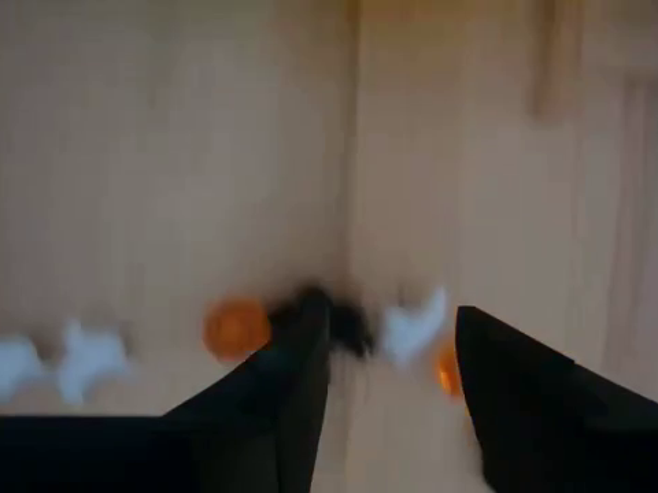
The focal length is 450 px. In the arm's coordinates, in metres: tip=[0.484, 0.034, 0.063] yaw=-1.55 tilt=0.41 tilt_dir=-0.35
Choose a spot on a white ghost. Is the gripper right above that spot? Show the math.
White ghost: pixel (7, 362)
Where the gripper would land: (349, 299)
Error right in the image: about -0.118 m
Error up in the image: about -0.021 m
Image right, in the arm's axes = (cos(yaw), sin(yaw)) = (cos(-1.55), sin(-1.55)) = (0.021, -1.000)
Image up, in the arm's axes = (-sin(yaw), cos(yaw)) = (1.000, 0.021)
Move = error right * image right + error up * image up = -0.118 * (0.021, -1.000) + (-0.021) * (1.000, 0.021) = (-0.023, 0.118) m
Goal = tip + move = (0.484, 0.034) + (-0.023, 0.118) = (0.461, 0.152) m
Distance to move = sqrt((-0.023)^2 + 0.118^2) = 0.120 m
Lined up (within 0.02 m)? 0.120 >= 0.02, so no
